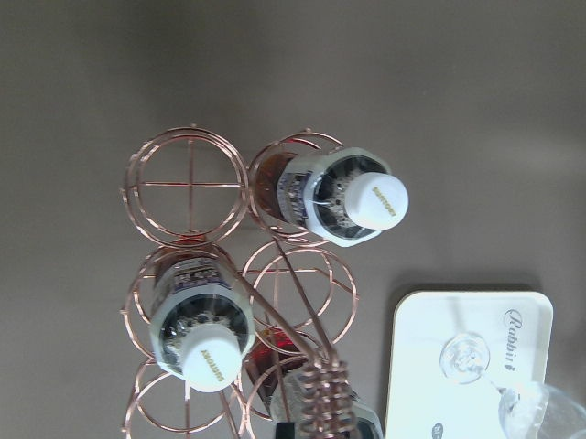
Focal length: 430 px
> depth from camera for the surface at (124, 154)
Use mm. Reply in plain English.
Measured from the camera, the surface at (124, 154) is 466 millimeters away.
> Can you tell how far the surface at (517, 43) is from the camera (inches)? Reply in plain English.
The surface at (517, 43) appears at a camera distance of 20.6 inches.
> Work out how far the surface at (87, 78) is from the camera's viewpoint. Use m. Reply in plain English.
Along the camera's viewing axis, the surface at (87, 78) is 0.450 meters out.
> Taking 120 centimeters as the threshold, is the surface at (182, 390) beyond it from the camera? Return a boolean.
false
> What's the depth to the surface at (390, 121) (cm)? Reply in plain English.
In camera coordinates, the surface at (390, 121) has a depth of 50.9 centimeters.
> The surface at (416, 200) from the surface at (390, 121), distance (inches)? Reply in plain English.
The straight-line distance between the surface at (416, 200) and the surface at (390, 121) is 4.0 inches.
